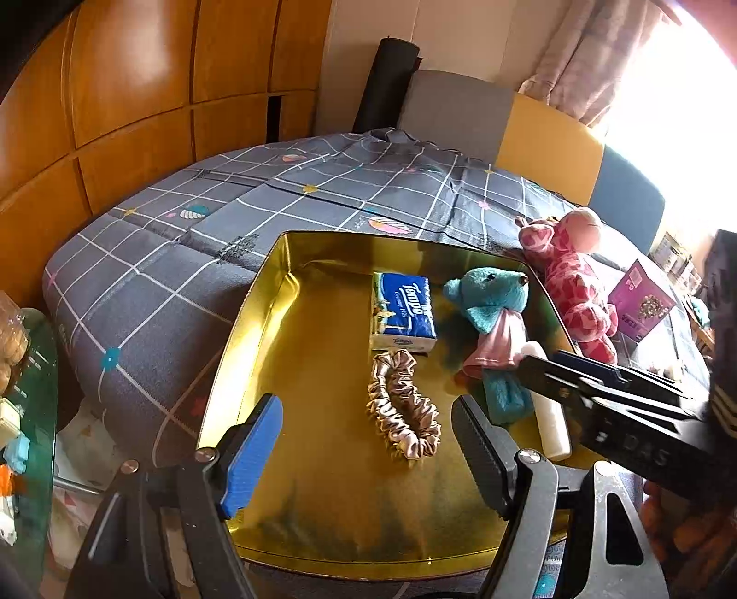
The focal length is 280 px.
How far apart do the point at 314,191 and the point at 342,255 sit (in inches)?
9.46

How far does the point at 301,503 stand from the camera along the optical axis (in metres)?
0.154

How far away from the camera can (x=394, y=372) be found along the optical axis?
0.697 feet

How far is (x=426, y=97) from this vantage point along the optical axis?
29.94 inches

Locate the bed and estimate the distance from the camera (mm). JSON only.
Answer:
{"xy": [152, 277], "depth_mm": 270}

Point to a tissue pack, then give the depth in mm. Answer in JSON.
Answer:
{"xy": [402, 318], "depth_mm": 229}

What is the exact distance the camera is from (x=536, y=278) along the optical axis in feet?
0.868

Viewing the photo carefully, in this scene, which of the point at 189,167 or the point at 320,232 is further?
the point at 189,167

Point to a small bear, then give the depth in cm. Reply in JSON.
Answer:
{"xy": [495, 318], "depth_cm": 22.3}

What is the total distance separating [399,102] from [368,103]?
0.127 m

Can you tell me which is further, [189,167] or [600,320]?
[189,167]

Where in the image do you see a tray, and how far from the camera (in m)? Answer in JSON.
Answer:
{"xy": [258, 323], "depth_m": 0.229}

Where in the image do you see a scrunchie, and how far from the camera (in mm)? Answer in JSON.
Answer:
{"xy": [403, 406], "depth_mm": 201}

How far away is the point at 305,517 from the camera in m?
0.147

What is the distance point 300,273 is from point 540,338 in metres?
0.264

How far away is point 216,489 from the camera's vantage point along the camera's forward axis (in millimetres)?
60

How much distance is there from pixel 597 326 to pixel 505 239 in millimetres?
280

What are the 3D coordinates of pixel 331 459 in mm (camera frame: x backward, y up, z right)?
(-178, -95, -24)

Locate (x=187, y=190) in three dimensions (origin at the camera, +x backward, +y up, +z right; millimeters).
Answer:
(-444, 264, -359)

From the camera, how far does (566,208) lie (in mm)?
641

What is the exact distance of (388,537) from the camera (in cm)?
14.4

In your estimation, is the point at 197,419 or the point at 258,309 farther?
the point at 258,309
